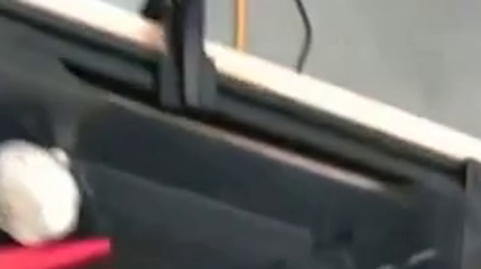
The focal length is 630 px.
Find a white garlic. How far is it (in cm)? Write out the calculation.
Pixel: (25, 187)
Edge pixels: (8, 142), (46, 240)
Size in pixels = √((46 - 8)² + (240 - 142)²) = 105 px
True size ≈ 3.9 cm
Distance = focal length · true size / size in pixels = 630 · 3.9 / 105 = 23.4 cm
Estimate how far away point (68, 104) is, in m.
0.23
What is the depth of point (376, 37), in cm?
146.9
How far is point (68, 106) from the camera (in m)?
0.23
